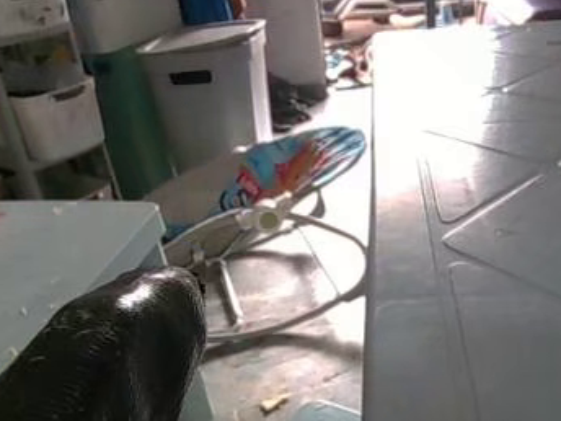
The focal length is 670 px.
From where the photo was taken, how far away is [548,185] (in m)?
0.327

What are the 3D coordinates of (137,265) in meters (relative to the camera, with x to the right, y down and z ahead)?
(-0.204, 0.081, 0.995)

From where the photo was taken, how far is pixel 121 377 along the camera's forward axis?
0.073 meters

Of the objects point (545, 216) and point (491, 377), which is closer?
point (491, 377)

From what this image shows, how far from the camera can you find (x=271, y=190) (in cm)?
162.8

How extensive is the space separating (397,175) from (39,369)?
0.309m

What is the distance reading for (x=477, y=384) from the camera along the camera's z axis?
197mm

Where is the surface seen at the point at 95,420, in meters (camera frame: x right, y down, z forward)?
(-0.018, 0.021, 0.067)

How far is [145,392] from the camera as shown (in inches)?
3.11

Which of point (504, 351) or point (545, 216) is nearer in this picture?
point (504, 351)

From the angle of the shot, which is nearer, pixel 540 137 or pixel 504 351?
pixel 504 351

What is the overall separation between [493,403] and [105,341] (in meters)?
0.146

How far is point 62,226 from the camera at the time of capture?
1037 mm

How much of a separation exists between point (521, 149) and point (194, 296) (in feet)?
1.064

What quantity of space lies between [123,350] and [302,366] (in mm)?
1310

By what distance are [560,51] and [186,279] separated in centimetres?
58.7

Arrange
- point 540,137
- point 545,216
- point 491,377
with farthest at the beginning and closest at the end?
point 540,137, point 545,216, point 491,377

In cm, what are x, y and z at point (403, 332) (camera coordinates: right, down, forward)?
(4.3, 4.2, 22.6)

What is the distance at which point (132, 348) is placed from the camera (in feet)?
0.251

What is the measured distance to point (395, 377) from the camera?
205 millimetres

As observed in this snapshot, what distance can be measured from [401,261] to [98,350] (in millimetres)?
212

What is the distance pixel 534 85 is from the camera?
0.505 meters

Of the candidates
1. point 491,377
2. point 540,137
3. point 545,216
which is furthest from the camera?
point 540,137
